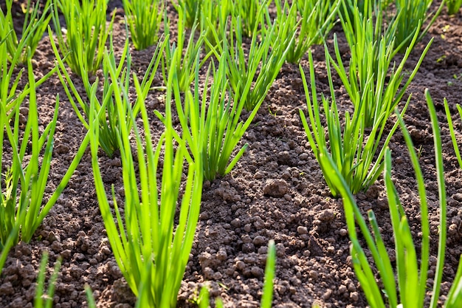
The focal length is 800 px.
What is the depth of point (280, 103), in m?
1.46
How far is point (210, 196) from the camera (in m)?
1.21
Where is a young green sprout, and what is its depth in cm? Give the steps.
Pixel: (344, 137)
Edge pixels: (301, 66), (370, 185)
Span in the image = sqrt((370 - 301)^2 + (185 - 66)^2) = 138 px
Physical span ≈ 20.0 cm
Depth = focal length * physical span / span in the image = 800 * 20.0 / 138 = 115.9 cm
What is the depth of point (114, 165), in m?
1.27
